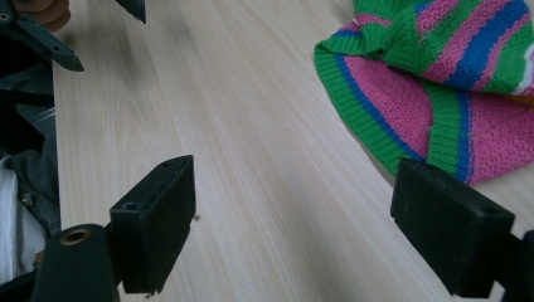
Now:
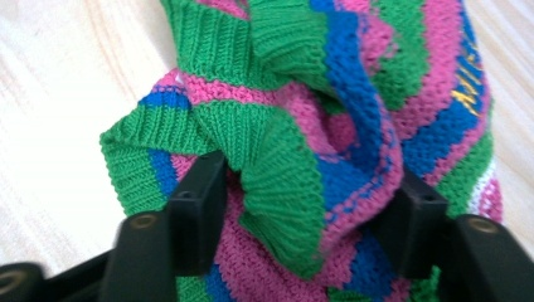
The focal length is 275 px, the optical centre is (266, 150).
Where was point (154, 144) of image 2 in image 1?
[337, 50]
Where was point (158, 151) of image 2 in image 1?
[338, 54]
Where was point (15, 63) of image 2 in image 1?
[276, 30]
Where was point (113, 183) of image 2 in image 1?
[317, 68]
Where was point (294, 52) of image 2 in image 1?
[413, 1]
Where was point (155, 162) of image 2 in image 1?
[338, 60]
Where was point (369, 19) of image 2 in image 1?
out of view
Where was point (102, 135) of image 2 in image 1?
[314, 50]
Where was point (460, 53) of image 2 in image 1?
out of view
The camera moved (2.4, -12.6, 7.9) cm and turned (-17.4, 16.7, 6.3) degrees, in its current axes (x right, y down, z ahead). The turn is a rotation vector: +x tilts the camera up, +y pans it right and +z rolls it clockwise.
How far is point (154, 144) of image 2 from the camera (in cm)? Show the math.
Match in image 1: (337, 50)
Lens distortion: small
With the camera's turn undone = (337, 50) rotated by (17.4, -16.7, -6.3) degrees = (242, -60)
Shift in y = -60 − 144 = -204 px
Pixels from centre = -60 − 150 = -210 px
Depth = (focal length × move down − pixels from centre × move ahead) / shift = (275 × (-12.6) − (-210) × 7.9) / (-204) = (-3465 − (-1659)) / (-204) = -1806 / (-204) = 8.9 cm
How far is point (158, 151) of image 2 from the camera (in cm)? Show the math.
Match in image 1: (338, 54)
Lens distortion: small
With the camera's turn undone = (338, 54) rotated by (17.4, -16.7, -6.3) degrees = (244, -54)
Shift in y = -54 − 151 = -205 px
Pixels from centre = -54 − 150 = -204 px
Depth = (focal length × move down − pixels from centre × move ahead) / shift = (275 × (-12.6) − (-204) × 7.9) / (-205) = (-3465 − (-1611.6)) / (-205) = -1853.4 / (-205) = 9.0 cm
